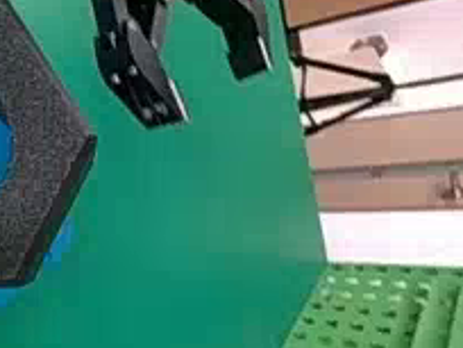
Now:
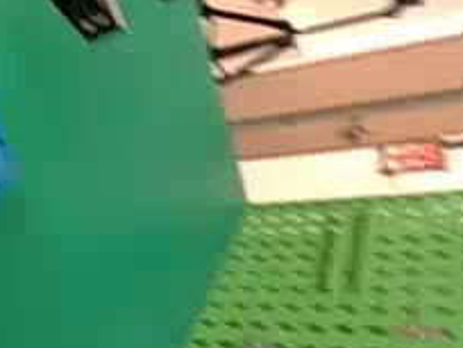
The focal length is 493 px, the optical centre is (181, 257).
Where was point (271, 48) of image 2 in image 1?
[365, 102]
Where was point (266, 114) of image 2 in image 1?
[356, 165]
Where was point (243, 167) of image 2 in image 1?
[326, 220]
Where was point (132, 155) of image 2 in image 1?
[206, 213]
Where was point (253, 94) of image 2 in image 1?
[342, 143]
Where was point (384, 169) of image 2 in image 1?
out of view
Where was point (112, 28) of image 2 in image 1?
[175, 118]
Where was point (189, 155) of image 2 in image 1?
[267, 212]
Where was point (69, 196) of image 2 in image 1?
[134, 255]
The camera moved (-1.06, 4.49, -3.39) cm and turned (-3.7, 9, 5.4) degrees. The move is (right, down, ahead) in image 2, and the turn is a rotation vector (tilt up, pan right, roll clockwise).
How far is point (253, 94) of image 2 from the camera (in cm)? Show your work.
Match in image 1: (342, 143)
Lens distortion: small
Without the rotation = (342, 143) rotated by (3.7, -9, -5.4) degrees = (249, 103)
Shift in y = 103 - 94 = 9 px, too small to triangulate
Depth by eye ~ 205.1 cm
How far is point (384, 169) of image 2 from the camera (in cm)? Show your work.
Match in image 1: out of view, so can't triangulate
Depth by eye ~ 135.5 cm
